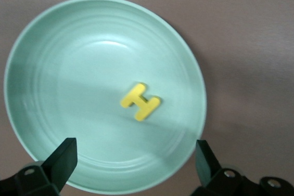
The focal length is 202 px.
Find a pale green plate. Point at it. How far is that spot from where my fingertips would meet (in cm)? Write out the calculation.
Where the fingertips would meet: pixel (136, 149), depth ≈ 16.4 cm
Pale green plate: pixel (44, 66), depth ≈ 21.5 cm
Forward = object depth − fingertip depth = 21.5 − 16.4 = 5.1 cm
Right of the fingertips ≈ -10.2 cm
Down from the fingertips ≈ -7.0 cm
Straight-line distance = √(forward² + right² + down²) = √(5.1² + (-10.2)² + (-7.0)²) = 13.4 cm
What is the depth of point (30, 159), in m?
0.249
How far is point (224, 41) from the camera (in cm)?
19.7
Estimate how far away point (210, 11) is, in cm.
19.3
